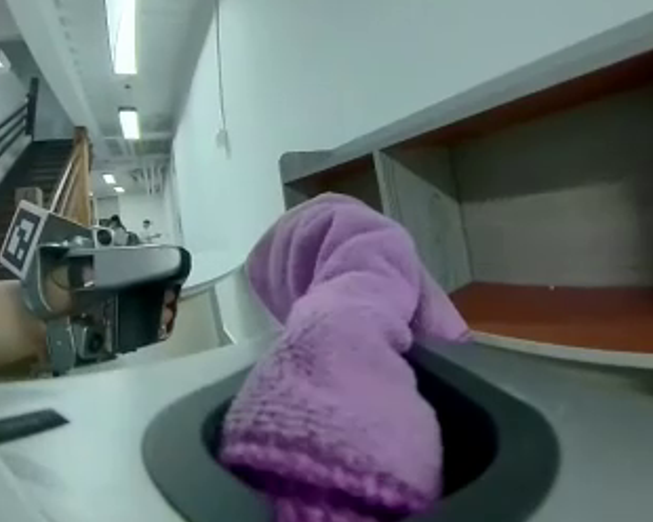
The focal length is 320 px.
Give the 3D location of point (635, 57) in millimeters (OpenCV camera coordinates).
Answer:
(197, -113, 116)

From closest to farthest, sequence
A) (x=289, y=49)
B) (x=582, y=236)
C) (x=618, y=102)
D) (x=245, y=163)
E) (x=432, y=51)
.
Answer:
(x=618, y=102) < (x=582, y=236) < (x=432, y=51) < (x=289, y=49) < (x=245, y=163)

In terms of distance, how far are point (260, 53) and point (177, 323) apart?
36.03 inches

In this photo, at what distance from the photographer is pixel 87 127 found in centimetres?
326.9

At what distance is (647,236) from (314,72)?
0.727 meters

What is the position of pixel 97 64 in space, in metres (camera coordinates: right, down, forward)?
(-2.209, -1.627, 2.266)

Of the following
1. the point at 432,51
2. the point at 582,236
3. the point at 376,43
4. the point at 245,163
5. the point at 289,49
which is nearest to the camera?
the point at 582,236

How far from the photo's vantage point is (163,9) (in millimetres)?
1717

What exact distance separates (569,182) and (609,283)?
12.1 cm

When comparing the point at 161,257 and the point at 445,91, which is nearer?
the point at 161,257

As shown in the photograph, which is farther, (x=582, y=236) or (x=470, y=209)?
(x=470, y=209)

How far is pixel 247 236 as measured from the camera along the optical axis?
1435 mm

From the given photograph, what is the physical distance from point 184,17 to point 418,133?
258.6 cm

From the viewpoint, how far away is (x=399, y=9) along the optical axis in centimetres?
40.7

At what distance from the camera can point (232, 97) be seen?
50.83 inches

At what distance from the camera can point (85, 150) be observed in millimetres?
3258

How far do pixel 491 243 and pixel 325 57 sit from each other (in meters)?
0.550

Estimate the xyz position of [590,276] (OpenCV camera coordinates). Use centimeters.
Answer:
(28.8, 3.7, 29.4)

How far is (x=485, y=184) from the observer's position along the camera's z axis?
37.9cm

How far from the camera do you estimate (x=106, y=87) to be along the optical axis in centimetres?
269.9

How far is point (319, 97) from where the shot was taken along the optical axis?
68.4 cm

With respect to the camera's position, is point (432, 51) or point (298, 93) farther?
point (298, 93)

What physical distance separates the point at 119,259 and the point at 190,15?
257.4cm
